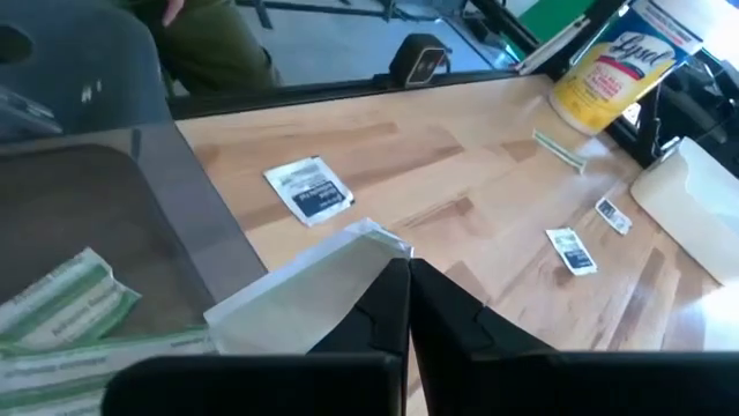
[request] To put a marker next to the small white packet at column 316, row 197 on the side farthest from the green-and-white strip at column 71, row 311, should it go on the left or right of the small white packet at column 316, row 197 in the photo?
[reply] right
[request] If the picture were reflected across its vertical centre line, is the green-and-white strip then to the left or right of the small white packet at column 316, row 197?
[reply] right
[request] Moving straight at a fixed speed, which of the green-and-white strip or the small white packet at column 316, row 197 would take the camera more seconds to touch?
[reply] the small white packet
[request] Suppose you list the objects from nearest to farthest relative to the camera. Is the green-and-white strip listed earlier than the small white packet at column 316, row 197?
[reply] yes
